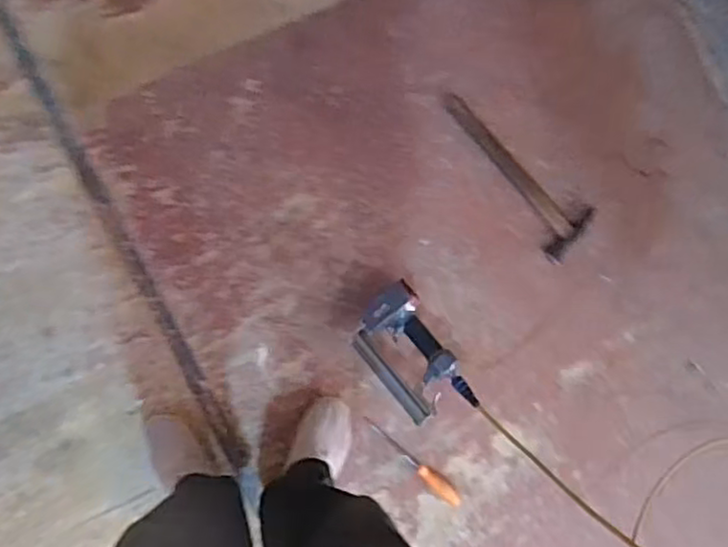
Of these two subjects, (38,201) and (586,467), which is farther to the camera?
(586,467)

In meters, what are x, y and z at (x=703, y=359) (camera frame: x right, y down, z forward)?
(0.687, 0.175, 1.332)

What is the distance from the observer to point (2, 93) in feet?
3.832

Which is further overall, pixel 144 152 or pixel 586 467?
pixel 586 467

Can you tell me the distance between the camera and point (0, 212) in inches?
45.93

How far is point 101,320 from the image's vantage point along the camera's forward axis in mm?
1194

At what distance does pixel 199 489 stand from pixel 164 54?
0.736 m

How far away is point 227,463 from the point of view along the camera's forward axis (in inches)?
47.89

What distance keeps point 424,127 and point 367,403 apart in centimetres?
53.2

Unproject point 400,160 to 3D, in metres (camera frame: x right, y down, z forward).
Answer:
(0.071, -0.215, 1.289)

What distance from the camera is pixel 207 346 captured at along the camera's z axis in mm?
1232

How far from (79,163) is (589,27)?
97.7cm

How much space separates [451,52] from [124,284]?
2.401 feet

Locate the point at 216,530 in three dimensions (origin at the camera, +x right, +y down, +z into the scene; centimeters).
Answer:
(-22.0, 38.7, 103.9)

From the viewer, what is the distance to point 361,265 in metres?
1.235

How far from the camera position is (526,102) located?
4.325 ft

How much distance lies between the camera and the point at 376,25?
1.248m

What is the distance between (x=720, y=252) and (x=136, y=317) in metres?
1.124

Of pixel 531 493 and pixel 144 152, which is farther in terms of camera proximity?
pixel 531 493

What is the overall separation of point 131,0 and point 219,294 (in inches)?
21.07

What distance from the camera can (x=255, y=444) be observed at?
4.048 feet
